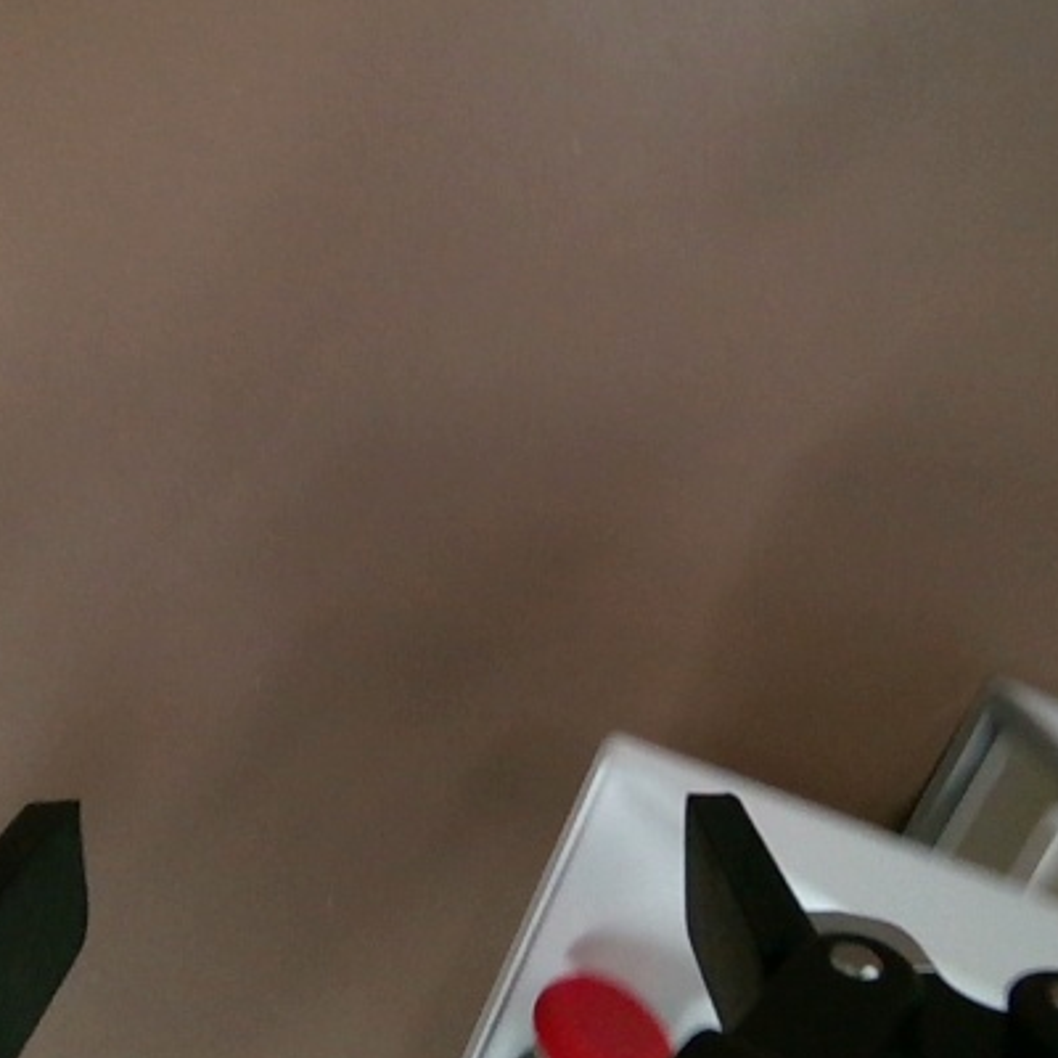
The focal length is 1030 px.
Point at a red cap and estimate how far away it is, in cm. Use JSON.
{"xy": [596, 1027], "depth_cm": 23.0}
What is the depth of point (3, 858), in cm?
12.9
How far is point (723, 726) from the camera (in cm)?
42.3
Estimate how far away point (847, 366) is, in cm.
38.4
